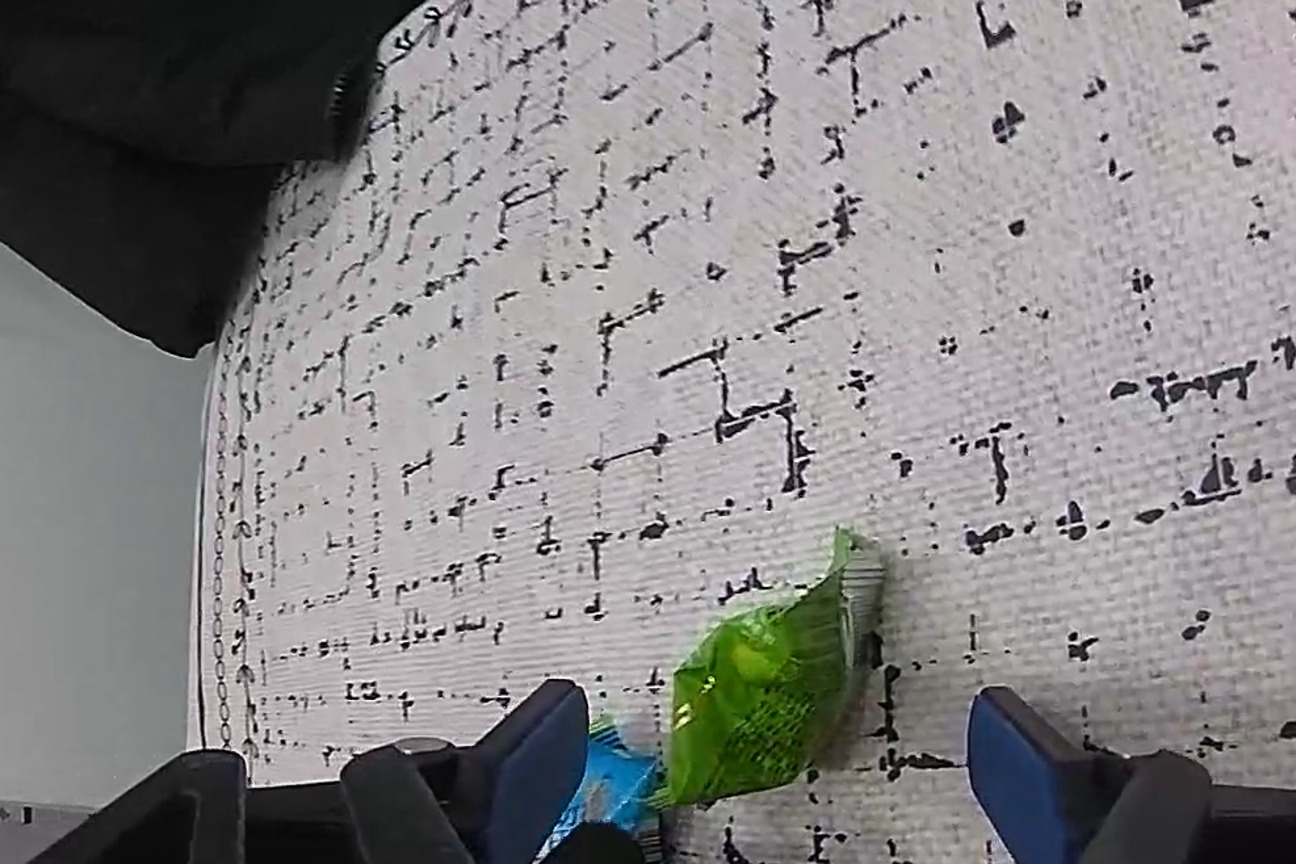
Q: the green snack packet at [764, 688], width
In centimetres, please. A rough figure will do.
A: 3cm
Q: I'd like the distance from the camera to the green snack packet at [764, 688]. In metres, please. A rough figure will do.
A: 0.16m
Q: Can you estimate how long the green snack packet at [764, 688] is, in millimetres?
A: 60mm
